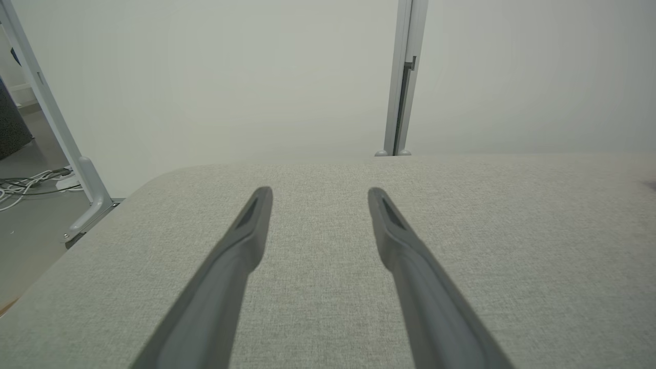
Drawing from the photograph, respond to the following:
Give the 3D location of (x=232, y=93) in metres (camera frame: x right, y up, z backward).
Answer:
(-0.265, 0.229, -0.702)

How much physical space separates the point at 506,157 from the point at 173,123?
852mm

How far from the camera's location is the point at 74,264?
0.869ft

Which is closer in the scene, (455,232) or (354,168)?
(455,232)

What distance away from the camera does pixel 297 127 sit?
2.446 feet

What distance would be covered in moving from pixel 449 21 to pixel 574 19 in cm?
31.2

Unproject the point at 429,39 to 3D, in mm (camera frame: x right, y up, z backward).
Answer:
(255, 338, -620)

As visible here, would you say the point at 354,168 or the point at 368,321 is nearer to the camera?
the point at 368,321

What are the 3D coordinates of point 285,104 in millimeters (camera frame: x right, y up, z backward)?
(-120, 201, -712)

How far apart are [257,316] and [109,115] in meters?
0.87

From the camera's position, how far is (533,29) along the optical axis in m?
0.59

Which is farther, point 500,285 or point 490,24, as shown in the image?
point 490,24

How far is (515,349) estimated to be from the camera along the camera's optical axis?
0.569 ft

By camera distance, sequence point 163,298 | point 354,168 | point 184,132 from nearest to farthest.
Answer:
point 163,298 → point 354,168 → point 184,132

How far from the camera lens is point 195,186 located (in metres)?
0.40

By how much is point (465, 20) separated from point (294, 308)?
717mm

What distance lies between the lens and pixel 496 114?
2.321 ft

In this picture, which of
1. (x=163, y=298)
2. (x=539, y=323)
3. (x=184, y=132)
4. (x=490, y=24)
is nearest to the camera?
(x=539, y=323)

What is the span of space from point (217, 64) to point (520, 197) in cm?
72.0

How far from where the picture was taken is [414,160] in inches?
16.99

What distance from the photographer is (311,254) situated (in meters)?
0.25

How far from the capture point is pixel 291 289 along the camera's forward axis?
220 mm

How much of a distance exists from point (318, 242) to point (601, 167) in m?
0.48
